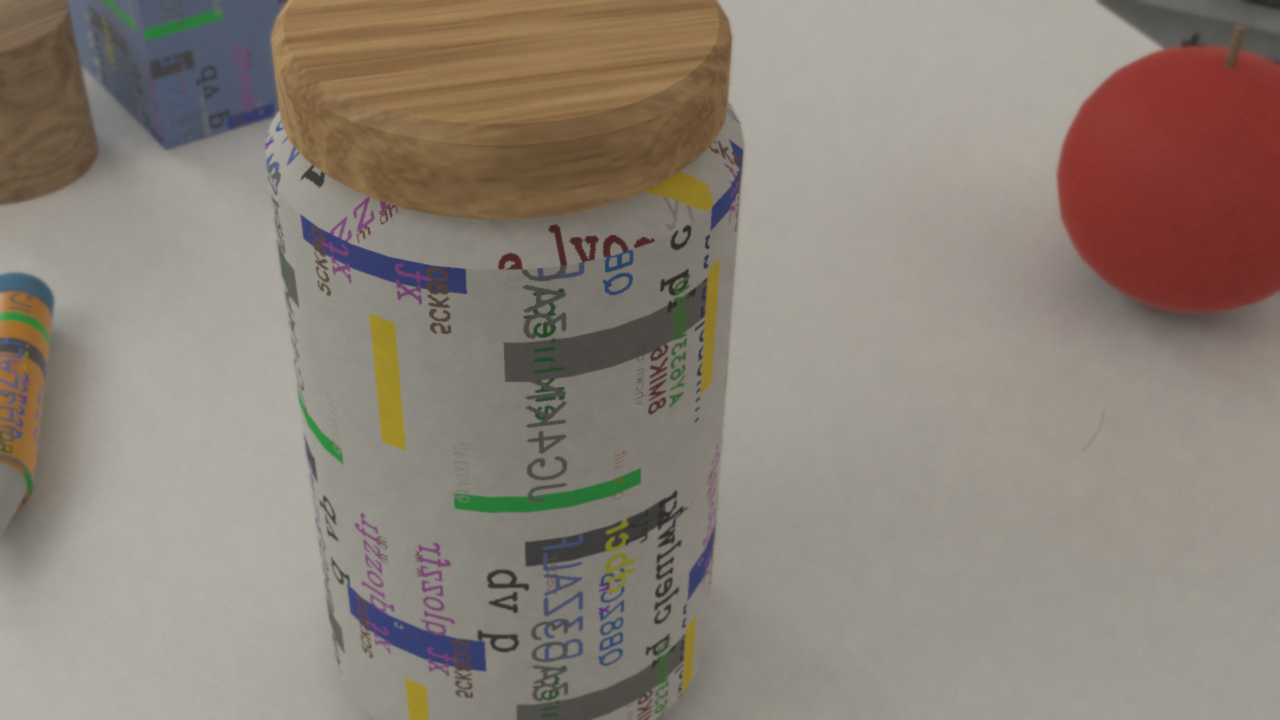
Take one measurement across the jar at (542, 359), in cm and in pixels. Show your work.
Actual span ≈ 6.9 cm
Opposite edges: (293, 359), (727, 359)
Span in the image = 727 - 293 = 434 px
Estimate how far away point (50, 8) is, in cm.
43.3
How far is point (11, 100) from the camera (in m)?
0.42
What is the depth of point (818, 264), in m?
0.42
